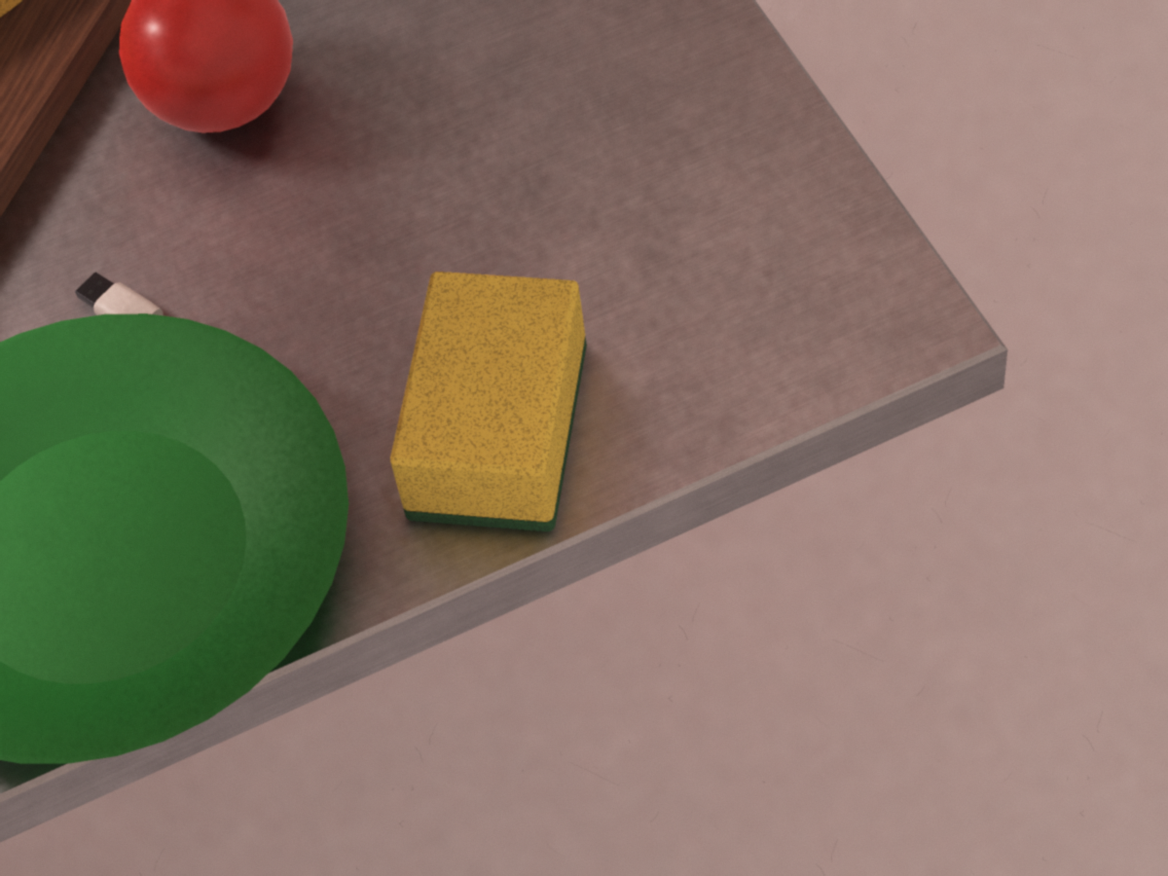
camera range to pixel (1038, 624) (cm)	160.3
greater camera distance (pixel (1099, 495), the sponge at pixel (491, 401))	pixel (1099, 495)
depth gap pixel (936, 641) vs pixel (549, 340) (cm)	69.8
Euclidean distance the plug at pixel (113, 298) to pixel (483, 333) (cm)	16.3
the plug at pixel (113, 298) depth (from camera) (cm)	97.3
pixel (200, 440) depth (cm)	93.6
pixel (836, 840) z distance from camera (cm)	153.2
